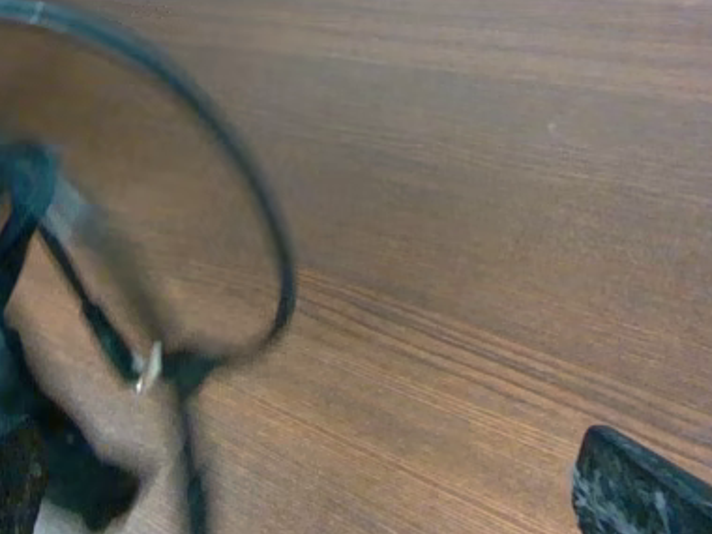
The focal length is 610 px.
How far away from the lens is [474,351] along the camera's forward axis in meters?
0.415

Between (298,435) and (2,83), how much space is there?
2.090 feet

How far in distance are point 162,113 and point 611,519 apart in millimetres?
625

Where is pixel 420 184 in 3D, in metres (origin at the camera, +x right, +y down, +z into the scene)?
(0.052, -0.067, 0.499)

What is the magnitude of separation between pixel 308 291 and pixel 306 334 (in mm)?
37

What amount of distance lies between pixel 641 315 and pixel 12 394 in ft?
1.240

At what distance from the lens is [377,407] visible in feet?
1.345

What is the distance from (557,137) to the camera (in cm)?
49.2

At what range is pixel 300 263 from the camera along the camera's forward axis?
0.485 m

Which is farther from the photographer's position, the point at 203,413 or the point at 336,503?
the point at 203,413

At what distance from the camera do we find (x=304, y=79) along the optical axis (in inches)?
23.79

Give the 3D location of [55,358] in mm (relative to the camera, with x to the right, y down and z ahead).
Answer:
(-250, 77, 492)

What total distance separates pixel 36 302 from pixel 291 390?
267 millimetres

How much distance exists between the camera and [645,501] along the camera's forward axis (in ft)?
0.262

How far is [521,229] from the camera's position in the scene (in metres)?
0.456

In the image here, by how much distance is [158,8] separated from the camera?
29.39 inches

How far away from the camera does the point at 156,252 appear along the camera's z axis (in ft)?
1.735

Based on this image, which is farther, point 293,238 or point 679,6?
point 679,6

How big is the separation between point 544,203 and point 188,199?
31.0 cm

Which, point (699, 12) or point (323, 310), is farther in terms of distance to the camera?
point (699, 12)

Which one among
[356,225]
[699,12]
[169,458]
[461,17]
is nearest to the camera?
[169,458]

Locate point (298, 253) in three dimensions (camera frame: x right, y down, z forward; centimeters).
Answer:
(-4.7, -1.1, 49.1)

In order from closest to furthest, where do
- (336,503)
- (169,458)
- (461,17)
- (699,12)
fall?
1. (336,503)
2. (169,458)
3. (699,12)
4. (461,17)
